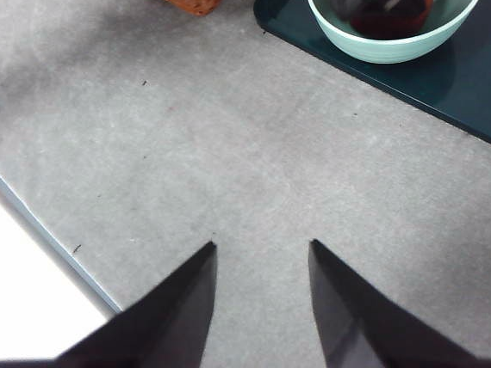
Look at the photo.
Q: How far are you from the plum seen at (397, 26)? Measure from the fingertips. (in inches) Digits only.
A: 9.1
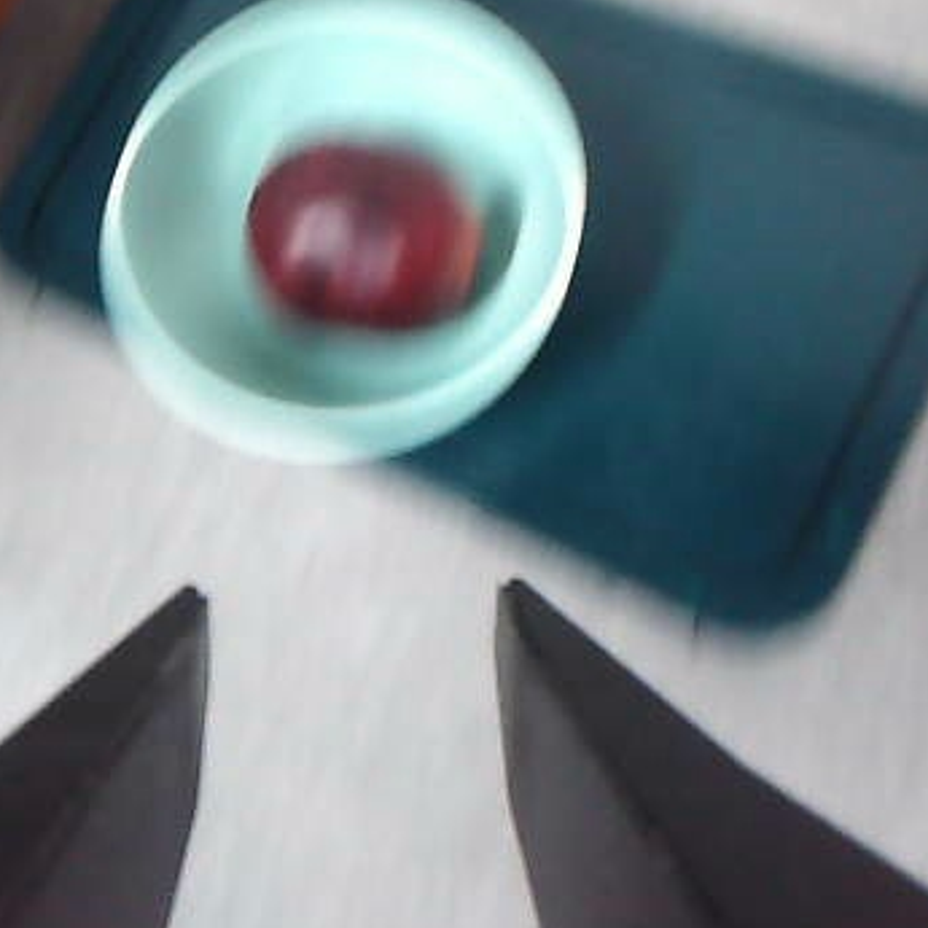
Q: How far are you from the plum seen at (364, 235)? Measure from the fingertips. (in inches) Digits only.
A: 7.1
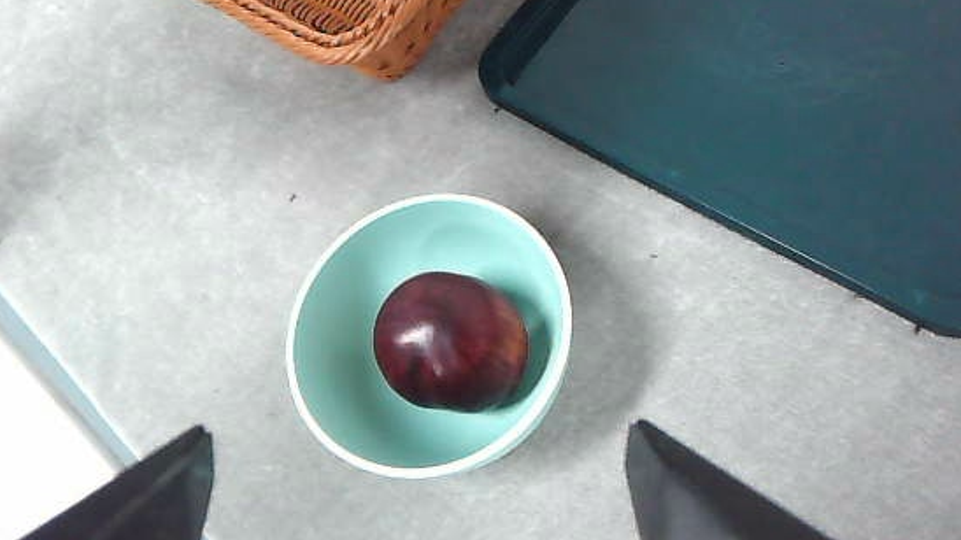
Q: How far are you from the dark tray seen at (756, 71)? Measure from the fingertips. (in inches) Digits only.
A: 12.5
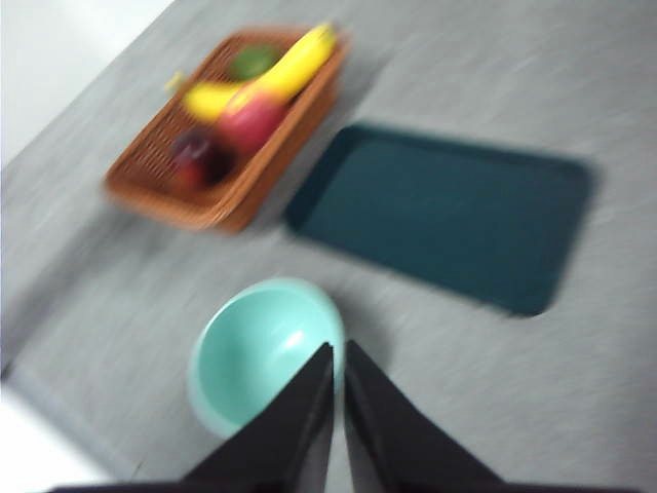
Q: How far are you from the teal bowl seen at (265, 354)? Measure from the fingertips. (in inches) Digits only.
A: 11.5
